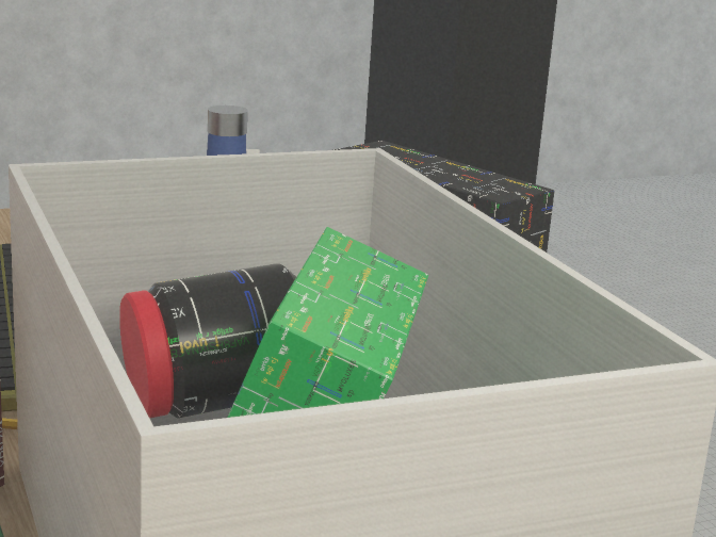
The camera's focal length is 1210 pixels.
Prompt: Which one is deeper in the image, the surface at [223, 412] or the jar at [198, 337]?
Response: The surface at [223, 412]

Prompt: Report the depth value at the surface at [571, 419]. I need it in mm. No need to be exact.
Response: 516 mm

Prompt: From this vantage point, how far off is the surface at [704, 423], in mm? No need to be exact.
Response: 546 mm

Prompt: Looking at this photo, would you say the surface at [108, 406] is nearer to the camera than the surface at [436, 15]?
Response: Yes

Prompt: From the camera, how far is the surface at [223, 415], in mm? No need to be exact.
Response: 883 mm

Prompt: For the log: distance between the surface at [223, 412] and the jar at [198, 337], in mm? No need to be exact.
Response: 200 mm

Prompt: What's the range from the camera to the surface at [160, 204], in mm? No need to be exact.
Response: 809 mm

